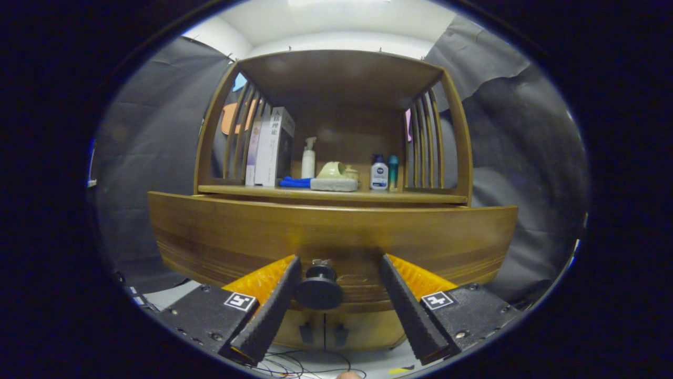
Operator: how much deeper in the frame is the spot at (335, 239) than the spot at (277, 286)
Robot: Roughly 2.1 inches
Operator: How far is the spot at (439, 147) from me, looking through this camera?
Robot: Roughly 14.2 inches
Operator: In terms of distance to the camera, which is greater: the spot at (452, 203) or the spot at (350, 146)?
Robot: The spot at (350, 146)
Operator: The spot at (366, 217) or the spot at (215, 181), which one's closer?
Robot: The spot at (366, 217)
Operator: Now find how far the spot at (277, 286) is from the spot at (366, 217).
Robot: Roughly 3.7 inches
